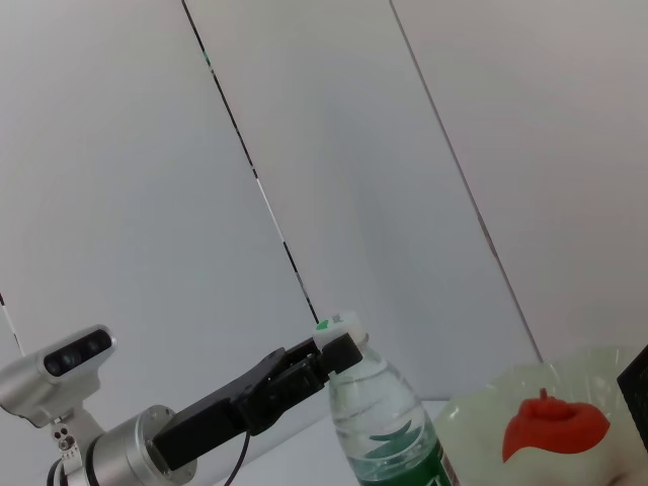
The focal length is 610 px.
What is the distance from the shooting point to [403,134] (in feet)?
2.264

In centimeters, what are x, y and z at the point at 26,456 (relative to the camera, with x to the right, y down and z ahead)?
(-36.6, 25.5, 74.5)

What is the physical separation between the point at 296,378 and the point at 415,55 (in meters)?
0.390

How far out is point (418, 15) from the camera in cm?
62.0

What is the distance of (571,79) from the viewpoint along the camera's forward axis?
0.520 meters

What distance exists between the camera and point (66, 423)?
428mm

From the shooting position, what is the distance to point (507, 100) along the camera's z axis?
57.2cm

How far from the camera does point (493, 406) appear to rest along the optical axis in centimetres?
55.9

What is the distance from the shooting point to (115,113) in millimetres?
864

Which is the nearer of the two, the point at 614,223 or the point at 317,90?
the point at 614,223

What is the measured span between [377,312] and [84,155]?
0.450 metres

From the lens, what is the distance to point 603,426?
431mm

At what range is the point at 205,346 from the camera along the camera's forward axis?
2.853ft

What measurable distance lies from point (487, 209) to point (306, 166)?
0.302 metres

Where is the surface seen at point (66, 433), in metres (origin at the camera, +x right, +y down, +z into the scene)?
(-0.181, 0.130, 0.425)

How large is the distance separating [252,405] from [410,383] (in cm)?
46.9

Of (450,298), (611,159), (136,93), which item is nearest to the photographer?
(611,159)

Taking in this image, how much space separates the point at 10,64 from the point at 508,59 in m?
0.639

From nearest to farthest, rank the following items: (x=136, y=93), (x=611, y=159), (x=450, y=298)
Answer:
(x=611, y=159)
(x=450, y=298)
(x=136, y=93)

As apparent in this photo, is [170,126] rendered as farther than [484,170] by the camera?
Yes

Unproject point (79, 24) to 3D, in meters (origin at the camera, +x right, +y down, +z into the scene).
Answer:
(-0.349, -0.305, 0.859)

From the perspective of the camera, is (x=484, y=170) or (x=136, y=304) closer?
(x=484, y=170)

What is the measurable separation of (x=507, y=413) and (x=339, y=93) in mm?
418
